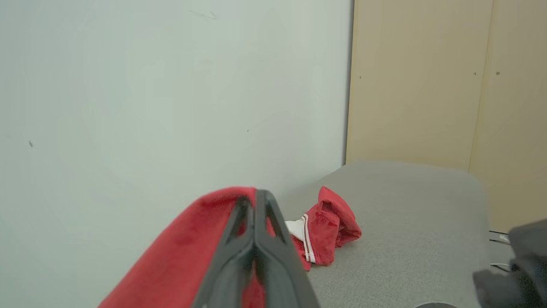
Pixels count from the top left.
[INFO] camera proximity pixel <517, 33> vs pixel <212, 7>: Pixel <212, 7>
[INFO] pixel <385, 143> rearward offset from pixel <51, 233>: 89.7 cm
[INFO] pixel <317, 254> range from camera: 51.7 cm
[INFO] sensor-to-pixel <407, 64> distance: 125.7 cm
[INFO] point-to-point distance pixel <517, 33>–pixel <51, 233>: 148.9 cm
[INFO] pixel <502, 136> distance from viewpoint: 117.2 cm
